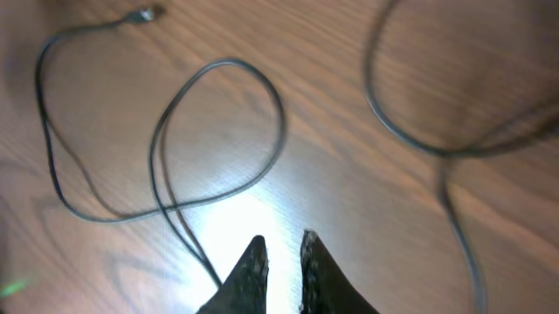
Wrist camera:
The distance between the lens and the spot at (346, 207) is 10 in.
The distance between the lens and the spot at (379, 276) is 9 in.
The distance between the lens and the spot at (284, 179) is 10 in.
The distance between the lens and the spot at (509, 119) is 8 in.
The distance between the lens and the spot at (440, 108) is 9 in.
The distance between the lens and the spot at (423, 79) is 9 in.
